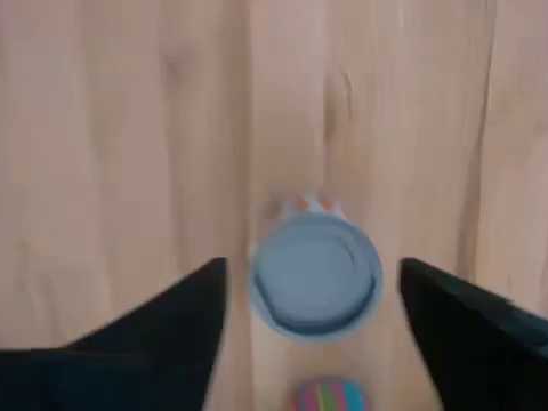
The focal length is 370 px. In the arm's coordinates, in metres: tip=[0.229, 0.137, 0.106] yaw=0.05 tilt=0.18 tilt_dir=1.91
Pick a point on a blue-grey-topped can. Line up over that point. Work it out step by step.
Blue-grey-topped can: pixel (317, 277)
Spot straight below the gripper: (313, 221)
Gap right in the image ≈ 0.003 m
Gap up in the image ≈ -0.029 m
Image right, in the arm's axes = (cos(yaw), sin(yaw)) = (cos(0.05), sin(0.05)) = (0.999, 0.050)
Image up, in the arm's axes = (-sin(yaw), cos(yaw)) = (-0.050, 0.999)
Move = gap right × image right + gap up × image up = 0.003 × (0.999, 0.050) + (-0.029) × (-0.050, 0.999) = (0.004, -0.029) m
Goal = tip + move = (0.229, 0.137) + (0.004, -0.029) = (0.233, 0.108) m
Distance to move = √(0.004² + (-0.029)²) = 0.029 m
Lined up already (within 0.02 m)? 0.029 ≥ 0.02, so no
